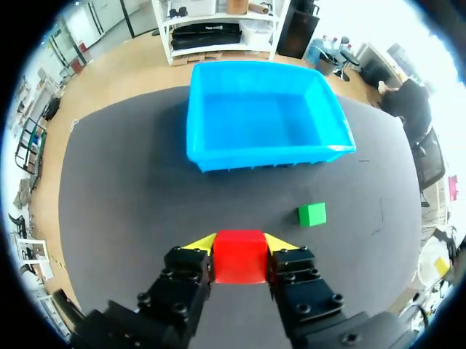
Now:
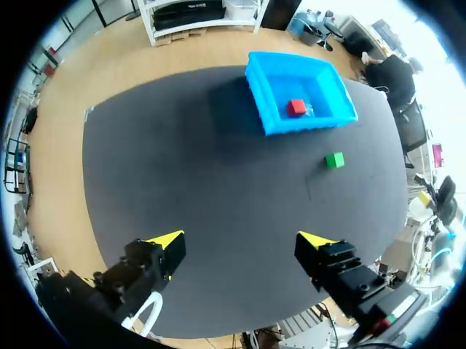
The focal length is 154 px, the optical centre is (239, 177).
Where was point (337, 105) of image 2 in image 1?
[328, 130]
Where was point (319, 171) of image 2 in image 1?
[284, 229]
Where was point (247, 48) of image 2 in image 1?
hidden
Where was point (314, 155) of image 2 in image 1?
[281, 205]
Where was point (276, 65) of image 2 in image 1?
[238, 79]
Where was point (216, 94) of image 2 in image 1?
[164, 118]
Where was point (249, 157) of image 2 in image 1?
[178, 198]
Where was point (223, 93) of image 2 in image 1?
[172, 117]
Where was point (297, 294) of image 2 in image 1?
out of view
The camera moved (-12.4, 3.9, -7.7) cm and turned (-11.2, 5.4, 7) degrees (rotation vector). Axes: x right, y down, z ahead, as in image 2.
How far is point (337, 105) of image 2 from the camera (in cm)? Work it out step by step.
Match in image 1: (328, 130)
Lens distortion: too large to triangulate
Depth by eye ≈ 29.4 cm
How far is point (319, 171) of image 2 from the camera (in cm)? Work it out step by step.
Match in image 1: (284, 229)
Lens distortion: too large to triangulate
Depth by eye ≈ 30.3 cm
